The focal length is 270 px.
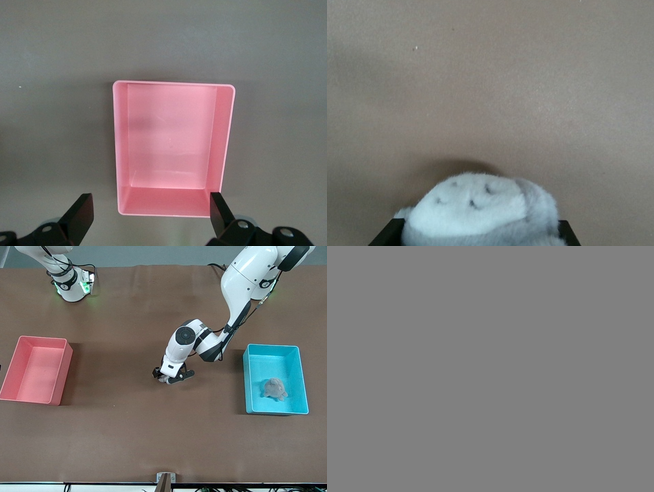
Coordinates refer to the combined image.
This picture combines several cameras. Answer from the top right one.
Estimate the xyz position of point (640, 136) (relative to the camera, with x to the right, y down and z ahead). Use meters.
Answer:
(0.113, 0.010, 0.195)

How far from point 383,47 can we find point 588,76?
132mm

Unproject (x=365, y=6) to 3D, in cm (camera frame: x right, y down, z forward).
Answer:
(-6.9, -6.5, 15.2)

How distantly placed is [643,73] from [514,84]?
0.097 meters

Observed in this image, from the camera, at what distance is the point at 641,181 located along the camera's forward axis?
0.201 m

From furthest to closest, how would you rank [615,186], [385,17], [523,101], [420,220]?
[615,186] > [523,101] > [385,17] > [420,220]

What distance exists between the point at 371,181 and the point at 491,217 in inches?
3.40

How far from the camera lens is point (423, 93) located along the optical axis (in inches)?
6.41

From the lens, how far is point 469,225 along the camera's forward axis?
11.9 cm

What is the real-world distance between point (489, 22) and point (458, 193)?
10.3cm

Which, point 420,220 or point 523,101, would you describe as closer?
point 420,220

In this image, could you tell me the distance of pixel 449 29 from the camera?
161 mm

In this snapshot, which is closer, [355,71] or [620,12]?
[355,71]

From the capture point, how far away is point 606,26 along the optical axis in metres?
0.179

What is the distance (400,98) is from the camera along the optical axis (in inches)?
6.33

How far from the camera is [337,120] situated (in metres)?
0.156

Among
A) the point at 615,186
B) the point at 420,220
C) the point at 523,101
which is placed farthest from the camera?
the point at 615,186

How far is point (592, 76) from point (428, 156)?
12.2 cm

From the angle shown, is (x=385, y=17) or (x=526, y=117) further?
(x=526, y=117)

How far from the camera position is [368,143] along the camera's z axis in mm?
160

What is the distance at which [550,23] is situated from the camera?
17.2 cm

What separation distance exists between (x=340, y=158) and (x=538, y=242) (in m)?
0.123

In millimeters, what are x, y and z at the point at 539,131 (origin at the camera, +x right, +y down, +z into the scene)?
(34, 6, 180)
